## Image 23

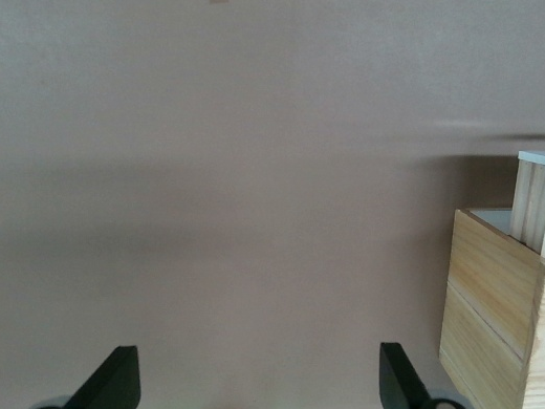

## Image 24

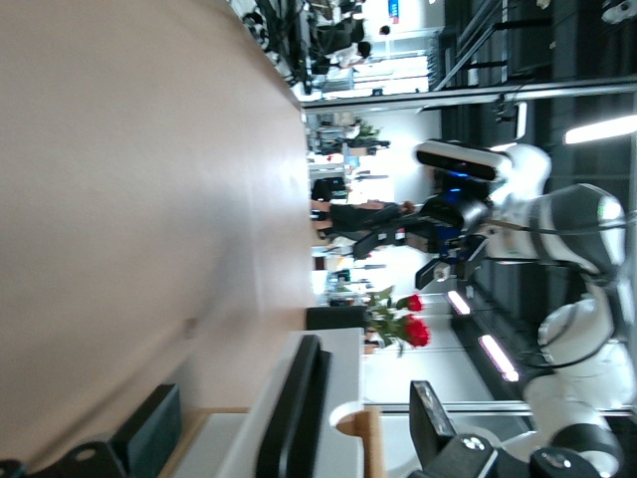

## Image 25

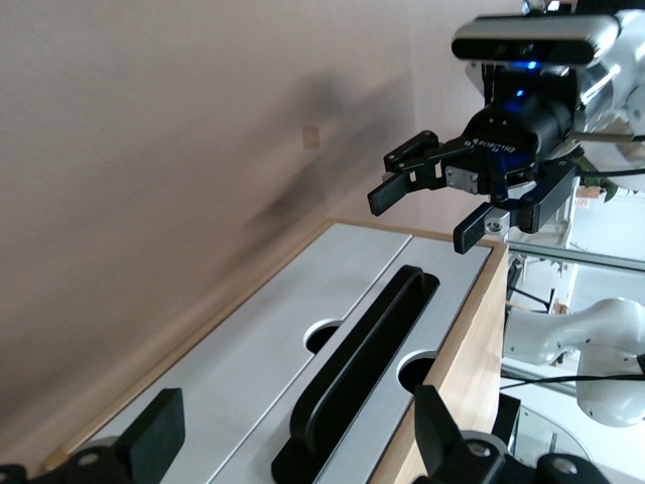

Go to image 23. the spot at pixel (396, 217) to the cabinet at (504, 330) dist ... 198 mm
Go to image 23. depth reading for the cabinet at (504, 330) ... 463 mm
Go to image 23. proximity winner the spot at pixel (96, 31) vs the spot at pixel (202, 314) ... The spot at pixel (96, 31)
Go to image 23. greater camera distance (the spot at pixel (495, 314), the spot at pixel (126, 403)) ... The spot at pixel (495, 314)
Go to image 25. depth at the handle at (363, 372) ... 259 mm
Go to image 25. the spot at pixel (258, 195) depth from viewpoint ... 379 mm
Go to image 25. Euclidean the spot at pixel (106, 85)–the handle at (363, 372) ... 253 mm
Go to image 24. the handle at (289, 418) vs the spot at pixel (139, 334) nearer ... The handle at (289, 418)
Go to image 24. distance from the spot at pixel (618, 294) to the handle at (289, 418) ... 505 mm
